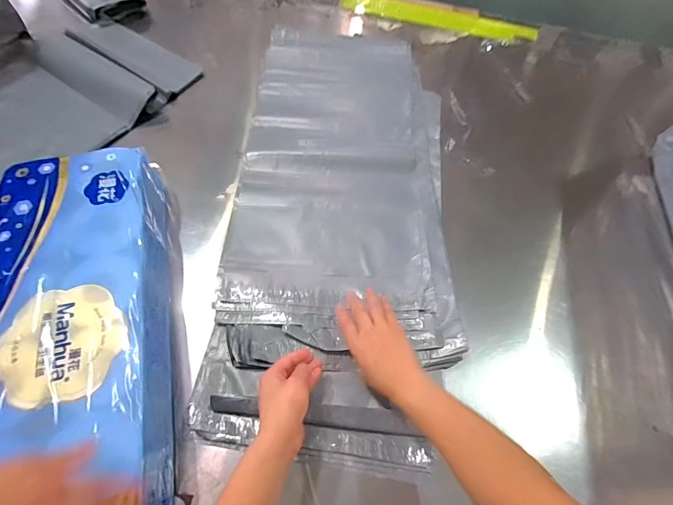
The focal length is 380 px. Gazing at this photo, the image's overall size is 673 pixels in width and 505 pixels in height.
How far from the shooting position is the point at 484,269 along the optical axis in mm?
757

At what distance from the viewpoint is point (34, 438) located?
40.3cm

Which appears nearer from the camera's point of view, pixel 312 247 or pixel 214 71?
pixel 312 247

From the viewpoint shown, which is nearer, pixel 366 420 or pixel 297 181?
pixel 366 420

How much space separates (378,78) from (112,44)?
0.60 metres

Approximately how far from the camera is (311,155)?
759 millimetres

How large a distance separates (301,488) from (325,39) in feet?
3.11

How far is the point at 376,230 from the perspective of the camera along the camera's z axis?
67.9 cm

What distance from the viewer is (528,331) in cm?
68.6

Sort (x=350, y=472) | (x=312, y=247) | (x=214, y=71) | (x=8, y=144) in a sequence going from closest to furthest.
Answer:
(x=350, y=472) → (x=312, y=247) → (x=8, y=144) → (x=214, y=71)

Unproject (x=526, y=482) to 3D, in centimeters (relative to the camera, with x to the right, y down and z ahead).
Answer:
(15.6, 18.9, 31.6)

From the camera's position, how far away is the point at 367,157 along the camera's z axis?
2.494ft

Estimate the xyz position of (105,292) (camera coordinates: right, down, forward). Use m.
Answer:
(-0.294, 0.051, 0.490)

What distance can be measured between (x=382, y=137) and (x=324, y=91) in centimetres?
18.1

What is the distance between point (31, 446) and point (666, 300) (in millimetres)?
979

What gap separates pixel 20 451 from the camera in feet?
1.31

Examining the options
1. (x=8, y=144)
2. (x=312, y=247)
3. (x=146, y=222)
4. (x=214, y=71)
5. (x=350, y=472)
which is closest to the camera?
(x=350, y=472)

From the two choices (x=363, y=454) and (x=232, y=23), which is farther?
(x=232, y=23)

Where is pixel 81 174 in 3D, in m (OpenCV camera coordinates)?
(-0.385, -0.118, 0.580)

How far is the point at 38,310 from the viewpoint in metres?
0.48

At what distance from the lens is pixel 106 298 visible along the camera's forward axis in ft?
1.60

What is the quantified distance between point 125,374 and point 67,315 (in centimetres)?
11.1

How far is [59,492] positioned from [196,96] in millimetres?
768
